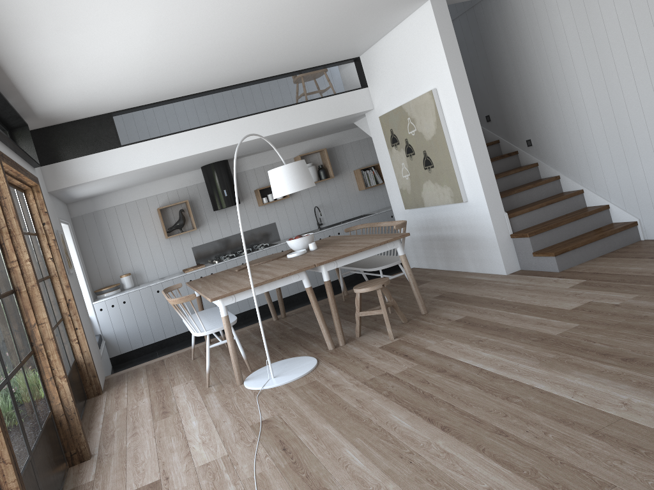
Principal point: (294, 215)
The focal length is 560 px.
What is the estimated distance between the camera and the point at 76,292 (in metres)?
6.06

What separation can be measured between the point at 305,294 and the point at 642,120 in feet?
15.7

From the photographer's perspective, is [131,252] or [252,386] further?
[131,252]

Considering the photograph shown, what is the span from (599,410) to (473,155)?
3.36 m

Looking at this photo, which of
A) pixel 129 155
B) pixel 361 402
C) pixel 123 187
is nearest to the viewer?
pixel 361 402

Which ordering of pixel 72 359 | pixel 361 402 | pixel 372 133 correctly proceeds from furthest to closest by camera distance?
pixel 372 133 > pixel 72 359 > pixel 361 402

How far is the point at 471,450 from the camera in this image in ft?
8.53

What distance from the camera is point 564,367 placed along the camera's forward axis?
318 cm

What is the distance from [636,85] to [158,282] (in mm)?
5967

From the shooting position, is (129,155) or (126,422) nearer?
(126,422)

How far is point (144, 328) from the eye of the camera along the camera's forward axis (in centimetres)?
762

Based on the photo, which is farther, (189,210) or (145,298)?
(189,210)

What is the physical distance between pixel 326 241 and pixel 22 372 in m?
3.77

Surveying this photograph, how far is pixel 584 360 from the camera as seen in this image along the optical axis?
3195mm

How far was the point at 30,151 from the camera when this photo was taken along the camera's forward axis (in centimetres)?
561

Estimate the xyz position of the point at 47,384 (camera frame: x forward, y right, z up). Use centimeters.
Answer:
(385, -168, -116)

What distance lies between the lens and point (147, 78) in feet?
17.8

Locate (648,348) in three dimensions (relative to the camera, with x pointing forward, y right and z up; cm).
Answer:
(311, 195, -74)

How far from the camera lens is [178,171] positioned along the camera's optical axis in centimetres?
804

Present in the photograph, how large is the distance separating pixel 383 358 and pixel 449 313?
971 mm

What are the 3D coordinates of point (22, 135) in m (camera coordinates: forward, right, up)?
(5.59, -2.70, 0.79)

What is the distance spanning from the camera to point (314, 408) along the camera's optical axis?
12.0 ft

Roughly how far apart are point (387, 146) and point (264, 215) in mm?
2492
